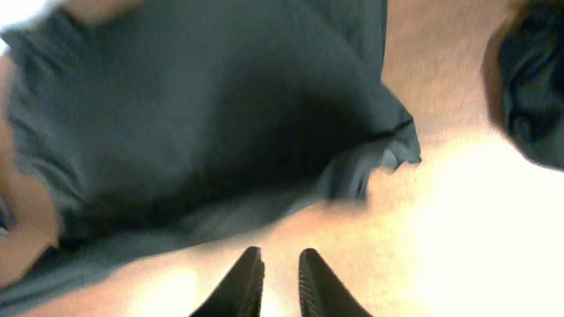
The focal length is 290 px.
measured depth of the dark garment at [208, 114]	417mm.
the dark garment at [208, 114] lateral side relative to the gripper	Left.
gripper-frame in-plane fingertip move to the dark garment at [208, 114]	Left: 106mm; down: 45mm.
